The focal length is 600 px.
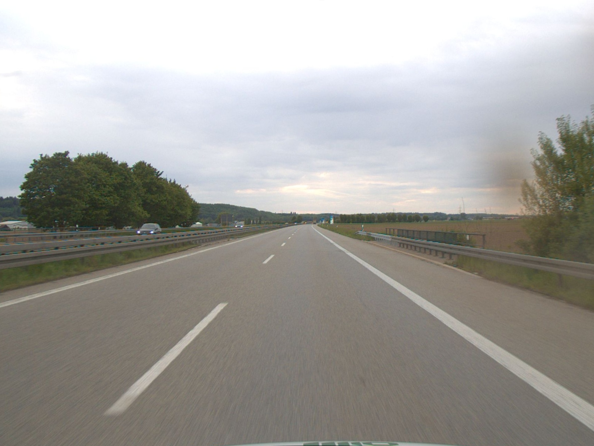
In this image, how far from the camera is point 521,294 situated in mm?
13518

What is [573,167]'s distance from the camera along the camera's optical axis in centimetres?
2552

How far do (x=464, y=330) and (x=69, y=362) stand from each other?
5.36 metres

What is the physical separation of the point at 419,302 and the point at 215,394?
7321mm

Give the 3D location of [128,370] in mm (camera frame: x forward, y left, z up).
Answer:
(6340, 1755, -1467)

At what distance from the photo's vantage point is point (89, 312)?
1041cm

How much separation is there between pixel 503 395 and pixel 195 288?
32.2ft

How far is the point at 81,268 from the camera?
717 inches

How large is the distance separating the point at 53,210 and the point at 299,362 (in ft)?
230

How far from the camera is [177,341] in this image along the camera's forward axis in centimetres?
787

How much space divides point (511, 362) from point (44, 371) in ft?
16.5

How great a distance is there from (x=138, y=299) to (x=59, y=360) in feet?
18.0

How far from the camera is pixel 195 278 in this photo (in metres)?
16.7

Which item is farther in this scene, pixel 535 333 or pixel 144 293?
pixel 144 293

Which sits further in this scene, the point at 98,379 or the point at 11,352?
the point at 11,352

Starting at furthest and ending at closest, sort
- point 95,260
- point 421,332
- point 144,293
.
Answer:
point 95,260 → point 144,293 → point 421,332

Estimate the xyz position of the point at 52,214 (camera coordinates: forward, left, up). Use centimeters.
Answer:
(7040, 2817, 95)

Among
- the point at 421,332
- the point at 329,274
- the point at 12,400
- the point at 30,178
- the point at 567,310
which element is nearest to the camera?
the point at 12,400

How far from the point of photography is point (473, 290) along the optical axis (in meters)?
14.1

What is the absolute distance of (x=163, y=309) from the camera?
424 inches

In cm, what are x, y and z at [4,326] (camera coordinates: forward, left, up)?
(892, 426, -144)

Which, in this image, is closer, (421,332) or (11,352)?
(11,352)

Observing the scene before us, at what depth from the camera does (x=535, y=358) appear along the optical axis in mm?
6848
